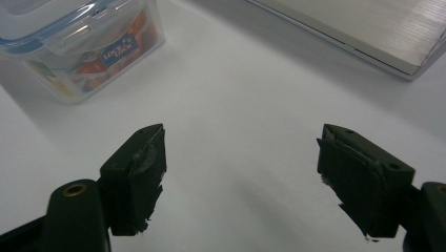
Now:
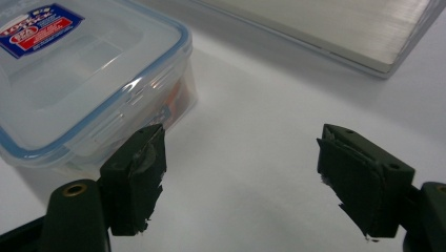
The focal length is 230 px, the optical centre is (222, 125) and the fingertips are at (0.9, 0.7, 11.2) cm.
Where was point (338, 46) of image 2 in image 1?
[364, 43]
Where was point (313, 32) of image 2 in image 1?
[339, 26]
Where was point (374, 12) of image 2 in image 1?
[405, 10]
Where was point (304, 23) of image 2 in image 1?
[329, 16]
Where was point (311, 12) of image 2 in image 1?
[338, 5]
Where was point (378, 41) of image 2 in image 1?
[406, 41]
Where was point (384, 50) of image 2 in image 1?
[412, 51]
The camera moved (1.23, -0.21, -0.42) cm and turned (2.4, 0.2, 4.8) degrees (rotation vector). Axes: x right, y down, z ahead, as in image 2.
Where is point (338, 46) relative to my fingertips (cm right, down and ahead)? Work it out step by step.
Same point in image 1: (364, 43)
Lens distortion: small
With the camera's turn undone = (364, 43) rotated by (-2.4, -0.2, -4.8) degrees = (354, 43)
Parallax in x = 354 - 338 = 16 px
Pixels from centre = 354 - 222 = 132 px
Depth = (focal length * move right - pixels from centre * move ahead) / parallax = (230 * 1.23 - 132 * (-0.42)) / 16 = (282.9 - (-55.44)) / 16 = 338.34 / 16 = 21.1 cm
Right of the camera = (x - centre x) * depth / focal length = (338 - 222) * 21.1 / 230 = 10.6 cm
Down from the camera = (y - centre y) * depth / focal length = (46 - 125) * 21.1 / 230 = -7.2 cm
From the fingertips = (right, down, depth) - fingertips = (10.6, -7.2, 21.1) - (0.9, 0.7, 11.2) = (9.7, -7.9, 9.9) cm
Would the fingertips close on that exact spot? no
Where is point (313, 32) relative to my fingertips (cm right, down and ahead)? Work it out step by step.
Same point in image 1: (339, 26)
Lens distortion: small
With the camera's turn undone = (339, 26) rotated by (-2.4, -0.2, -4.8) degrees = (328, 28)
Parallax in x = 328 - 313 = 15 px
Pixels from centre = 328 - 222 = 106 px
Depth = (focal length * move right - pixels from centre * move ahead) / parallax = (230 * 1.23 - 106 * (-0.42)) / 15 = (282.9 - (-44.52)) / 15 = 327.42 / 15 = 21.8 cm
Right of the camera ~ 8.8 cm
Down from the camera ~ -9.0 cm
From the fingertips = (right, down, depth) - fingertips = (8.8, -9.0, 21.8) - (0.9, 0.7, 11.2) = (7.9, -9.7, 10.6) cm
Would the fingertips close on that exact spot? no
